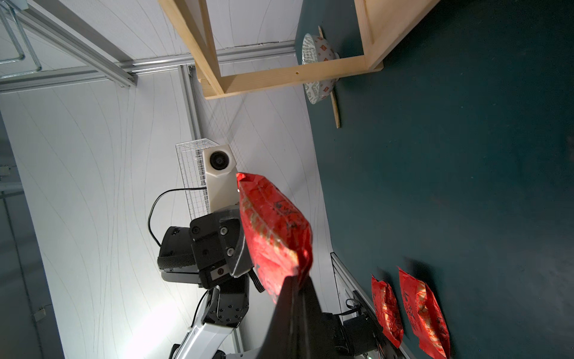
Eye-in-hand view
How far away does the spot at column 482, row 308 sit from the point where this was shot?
Approx. 182 millimeters
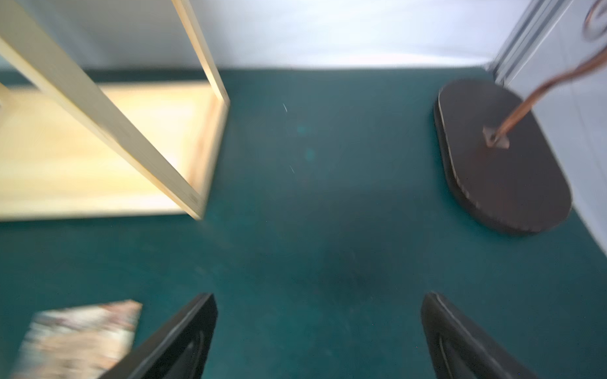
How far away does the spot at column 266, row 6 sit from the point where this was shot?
Approx. 319 millimeters
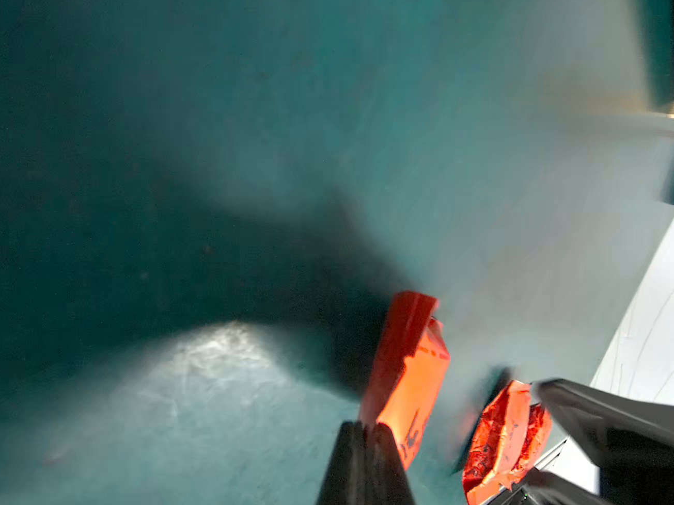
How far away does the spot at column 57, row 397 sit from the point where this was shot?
Approx. 83 millimeters
